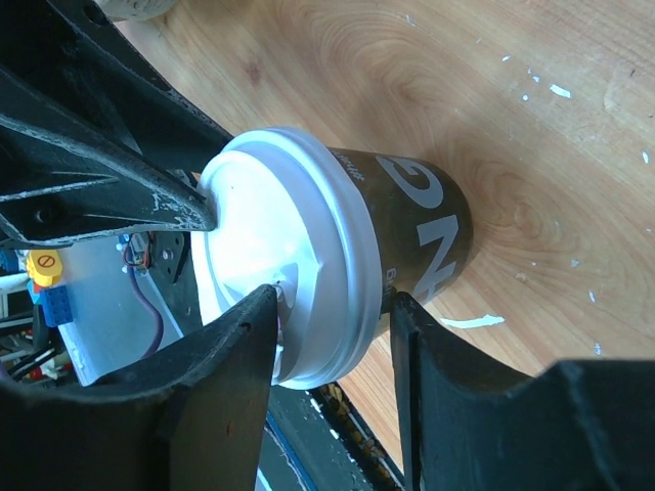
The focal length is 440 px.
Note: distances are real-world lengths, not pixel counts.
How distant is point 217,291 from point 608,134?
0.151m

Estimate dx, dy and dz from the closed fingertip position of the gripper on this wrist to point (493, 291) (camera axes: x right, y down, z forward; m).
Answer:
(0.072, 0.003, 0.044)

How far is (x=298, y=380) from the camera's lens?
0.143 m

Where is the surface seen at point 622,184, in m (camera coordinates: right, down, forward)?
(0.105, -0.022, 0.149)

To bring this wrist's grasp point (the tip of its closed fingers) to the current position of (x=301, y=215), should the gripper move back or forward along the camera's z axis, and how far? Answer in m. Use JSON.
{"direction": "back", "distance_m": 0.028}

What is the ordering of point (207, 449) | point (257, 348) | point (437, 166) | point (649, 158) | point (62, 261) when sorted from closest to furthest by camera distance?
1. point (207, 449)
2. point (257, 348)
3. point (649, 158)
4. point (437, 166)
5. point (62, 261)

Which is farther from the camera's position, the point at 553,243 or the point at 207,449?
the point at 553,243

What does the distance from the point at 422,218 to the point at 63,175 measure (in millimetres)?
131

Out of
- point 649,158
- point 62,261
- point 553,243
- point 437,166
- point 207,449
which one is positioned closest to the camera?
point 207,449

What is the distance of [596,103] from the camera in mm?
151

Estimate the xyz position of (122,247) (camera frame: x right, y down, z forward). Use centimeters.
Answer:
(-23.6, 0.2, 51.8)

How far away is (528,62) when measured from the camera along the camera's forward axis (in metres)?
0.165

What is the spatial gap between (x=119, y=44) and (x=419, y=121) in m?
0.129

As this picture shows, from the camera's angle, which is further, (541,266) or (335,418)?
(335,418)

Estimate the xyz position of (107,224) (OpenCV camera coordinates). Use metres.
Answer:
(-0.086, -0.008, 0.176)

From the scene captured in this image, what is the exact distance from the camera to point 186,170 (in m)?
0.188

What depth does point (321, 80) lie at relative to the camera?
247 millimetres

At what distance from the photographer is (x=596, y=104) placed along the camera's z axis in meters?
0.151

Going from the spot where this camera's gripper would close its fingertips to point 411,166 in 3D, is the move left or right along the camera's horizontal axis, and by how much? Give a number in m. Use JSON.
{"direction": "right", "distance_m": 0.032}

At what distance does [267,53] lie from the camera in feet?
0.913

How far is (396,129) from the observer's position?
21.7 centimetres

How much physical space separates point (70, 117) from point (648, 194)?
195 millimetres

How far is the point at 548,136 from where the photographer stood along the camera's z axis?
165 mm

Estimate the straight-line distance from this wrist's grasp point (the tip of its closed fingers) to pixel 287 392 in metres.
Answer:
0.208

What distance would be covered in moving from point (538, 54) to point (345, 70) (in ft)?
0.340

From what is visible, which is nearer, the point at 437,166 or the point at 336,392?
the point at 437,166
